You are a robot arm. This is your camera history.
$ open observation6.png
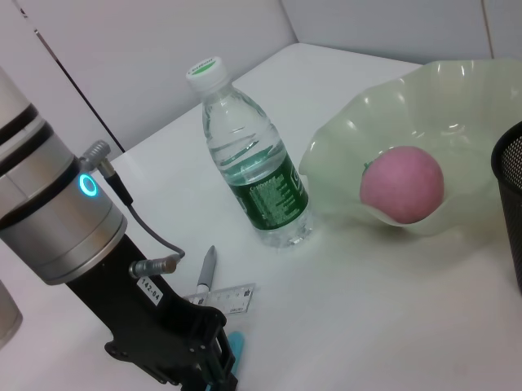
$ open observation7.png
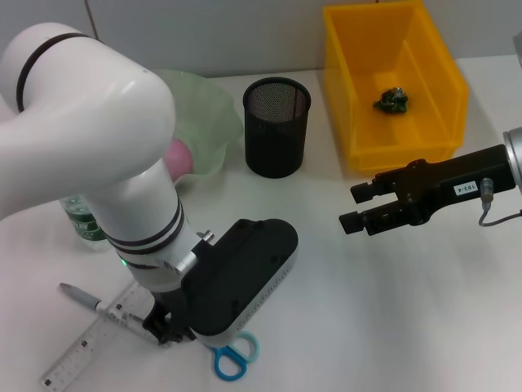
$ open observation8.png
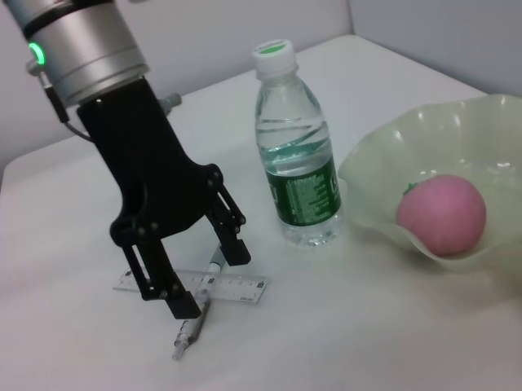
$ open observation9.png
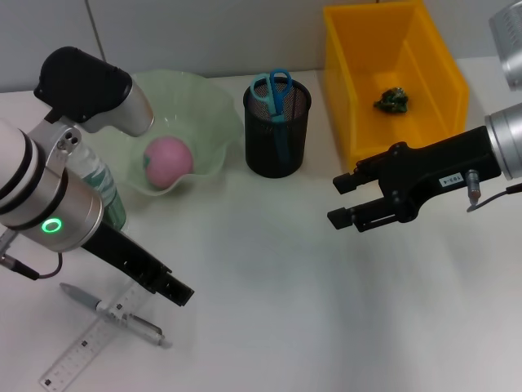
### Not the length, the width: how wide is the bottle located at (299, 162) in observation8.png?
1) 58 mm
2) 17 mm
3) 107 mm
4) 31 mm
1

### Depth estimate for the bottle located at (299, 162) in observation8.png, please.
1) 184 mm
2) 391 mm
2

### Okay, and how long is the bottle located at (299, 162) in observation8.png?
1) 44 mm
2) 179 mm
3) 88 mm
2

